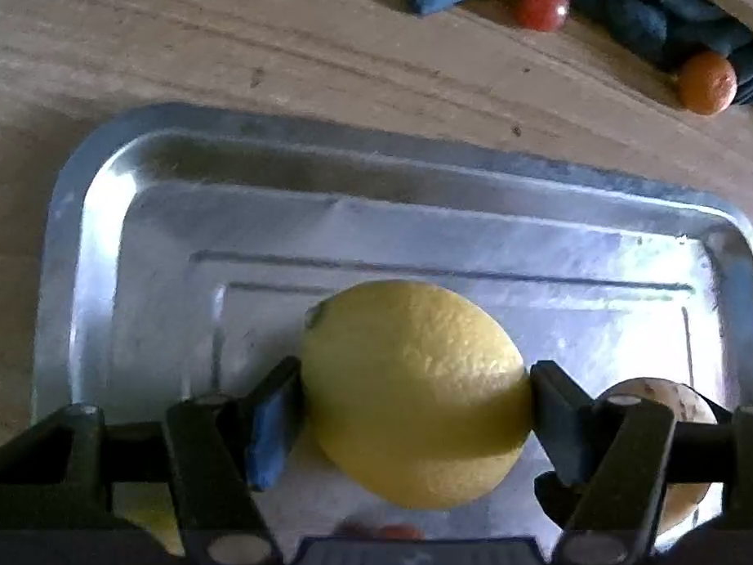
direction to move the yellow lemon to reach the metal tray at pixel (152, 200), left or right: left
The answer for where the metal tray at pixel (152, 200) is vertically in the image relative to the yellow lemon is up.
